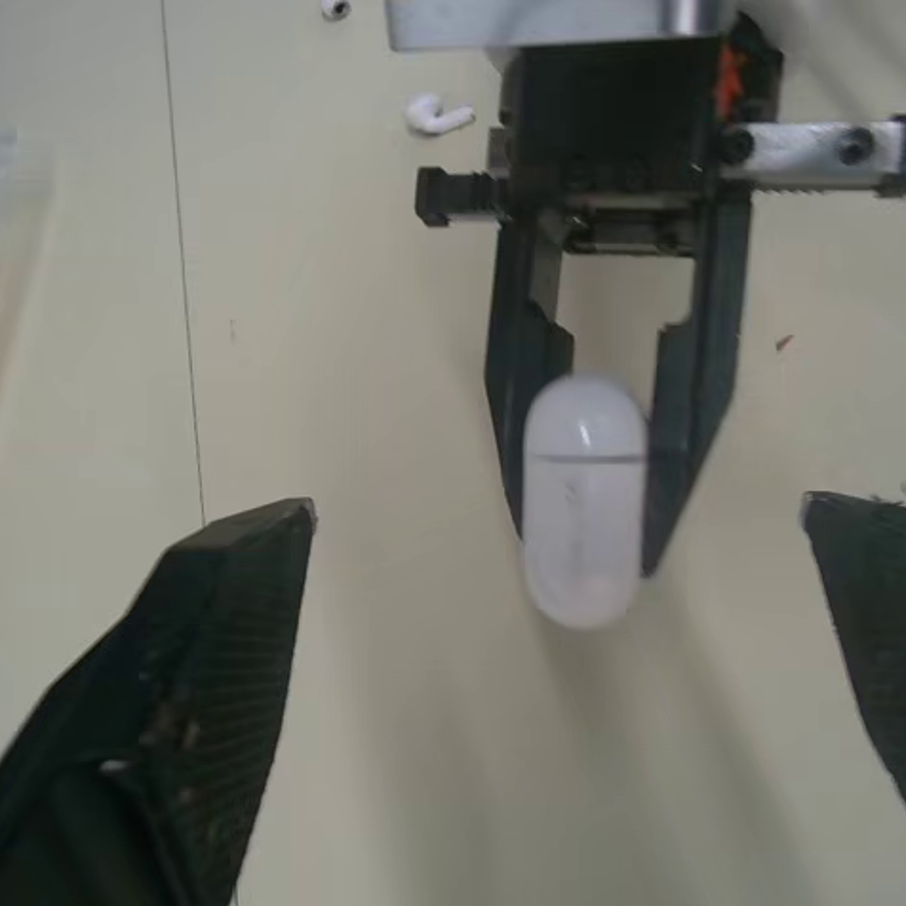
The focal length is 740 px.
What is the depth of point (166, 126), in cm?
40.6
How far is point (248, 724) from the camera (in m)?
0.073
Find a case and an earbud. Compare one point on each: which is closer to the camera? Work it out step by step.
Case: at (577, 499), depth ≈ 12.8 cm
Earbud: at (438, 115), depth ≈ 32.8 cm
Depths: 12.8 < 32.8
Closer to the camera: case
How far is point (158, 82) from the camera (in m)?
0.426
